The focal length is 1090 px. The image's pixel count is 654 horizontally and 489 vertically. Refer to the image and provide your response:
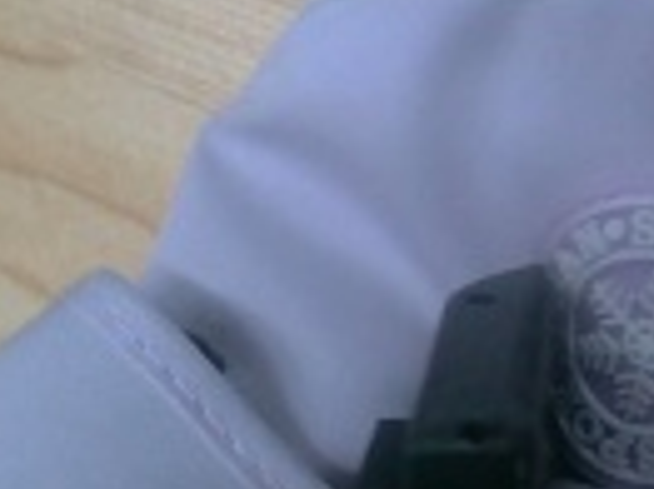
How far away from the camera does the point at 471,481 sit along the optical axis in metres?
0.069

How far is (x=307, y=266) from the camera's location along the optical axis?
11.3 centimetres

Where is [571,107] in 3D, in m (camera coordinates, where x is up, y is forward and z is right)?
(0.014, 0.107, 0.024)

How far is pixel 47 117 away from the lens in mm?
156

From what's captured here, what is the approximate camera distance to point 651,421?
93 mm

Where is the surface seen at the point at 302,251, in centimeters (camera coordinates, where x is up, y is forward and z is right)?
(-0.1, 11.5, -0.2)

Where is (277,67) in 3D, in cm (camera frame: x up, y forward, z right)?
(2.0, 12.9, -0.5)

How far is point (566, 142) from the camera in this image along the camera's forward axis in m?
0.106

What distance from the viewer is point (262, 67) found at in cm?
13.7

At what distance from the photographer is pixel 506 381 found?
79 mm

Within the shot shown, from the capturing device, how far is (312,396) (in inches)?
4.12

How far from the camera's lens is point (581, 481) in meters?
0.093
